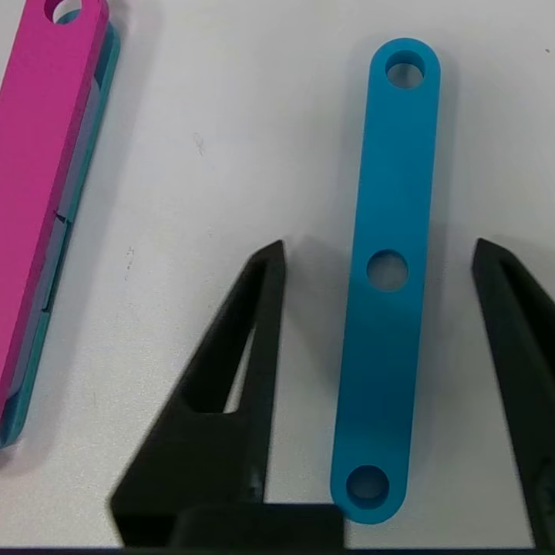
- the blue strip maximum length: 0.11 m
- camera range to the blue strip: 0.11 m
